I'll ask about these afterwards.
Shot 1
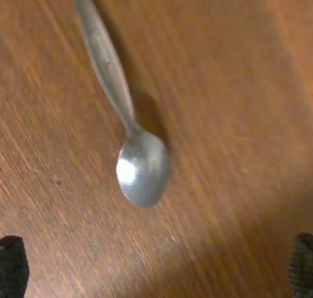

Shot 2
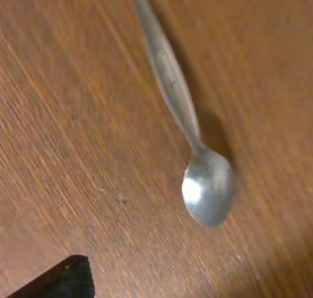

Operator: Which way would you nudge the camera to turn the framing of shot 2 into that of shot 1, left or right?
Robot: Right.
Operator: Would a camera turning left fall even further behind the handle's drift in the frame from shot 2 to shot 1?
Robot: No.
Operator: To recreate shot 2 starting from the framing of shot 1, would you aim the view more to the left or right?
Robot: Left.
